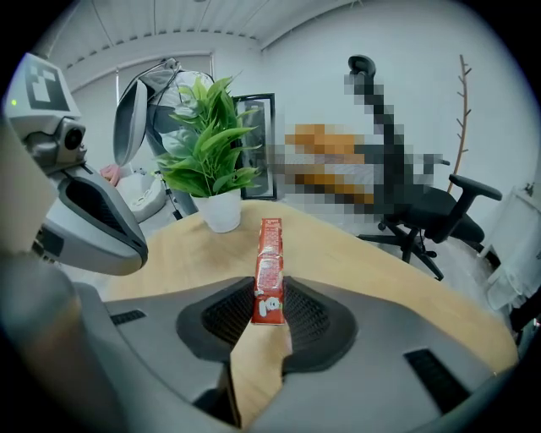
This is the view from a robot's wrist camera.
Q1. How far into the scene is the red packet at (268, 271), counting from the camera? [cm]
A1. The distance between the lens and the red packet at (268, 271) is 11.3 cm.

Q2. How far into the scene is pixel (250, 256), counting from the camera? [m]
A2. Seen from the camera, pixel (250, 256) lies at a depth of 0.223 m.

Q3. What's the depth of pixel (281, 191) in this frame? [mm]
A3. Measured from the camera, pixel (281, 191) is 1644 mm away.

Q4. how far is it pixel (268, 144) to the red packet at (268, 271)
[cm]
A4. The segment joining pixel (268, 144) and the red packet at (268, 271) has a length of 128.3 cm.

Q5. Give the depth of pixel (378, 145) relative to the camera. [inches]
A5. Looking through the camera, pixel (378, 145) is about 42.7 in away.

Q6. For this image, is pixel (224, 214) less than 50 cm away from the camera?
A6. Yes.

